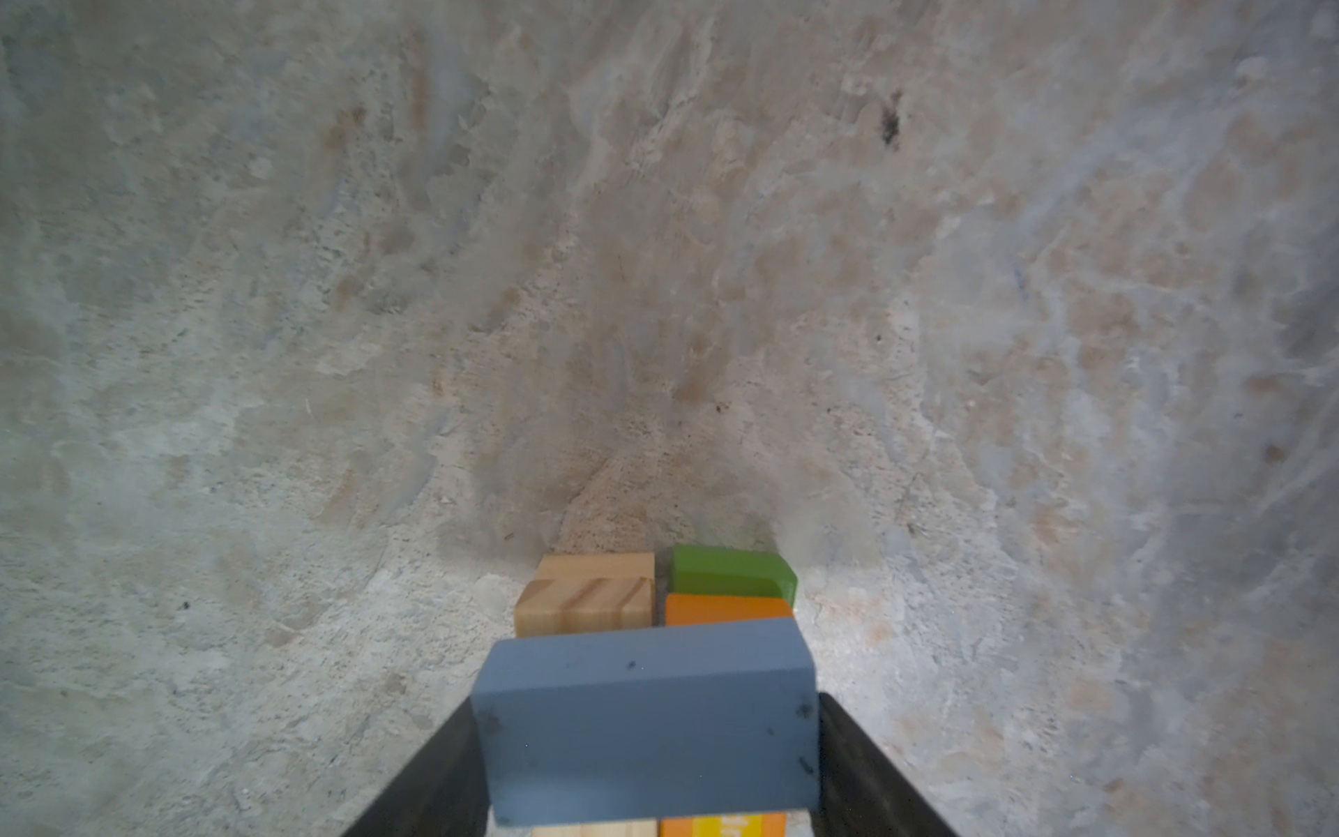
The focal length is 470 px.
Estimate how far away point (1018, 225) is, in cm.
11.1
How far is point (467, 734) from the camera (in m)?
0.079
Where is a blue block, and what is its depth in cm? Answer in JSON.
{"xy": [657, 722], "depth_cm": 8.4}
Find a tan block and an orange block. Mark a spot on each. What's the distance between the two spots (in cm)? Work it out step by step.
Tan block: pixel (560, 605), depth ≈ 10.1 cm
Orange block: pixel (690, 608), depth ≈ 10.8 cm
Difference across the image ≈ 2.9 cm
Depth difference = 10.8 − 10.1 = 0.7 cm
Distance = √(difference across the image² + depth difference²) = √(2.9² + 0.7²) = 3.0 cm
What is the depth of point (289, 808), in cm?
14.3
